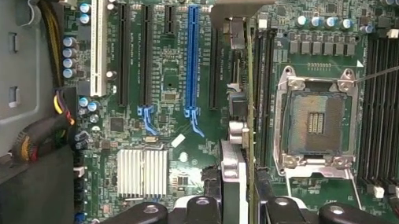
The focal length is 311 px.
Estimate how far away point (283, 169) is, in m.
0.29
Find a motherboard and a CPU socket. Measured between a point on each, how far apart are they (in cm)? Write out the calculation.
Motherboard: at (162, 89), depth ~ 28.0 cm
CPU socket: at (311, 120), depth ~ 28.5 cm
Difference across the image ~ 13.9 cm
Depth difference = 28.5 - 28.0 = 0.5 cm
Total distance = sqrt(difference across the image**2 + depth difference**2) = sqrt(13.9**2 + 0.5**2) = 13.9 cm
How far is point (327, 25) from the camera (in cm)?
27.4
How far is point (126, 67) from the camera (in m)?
0.28
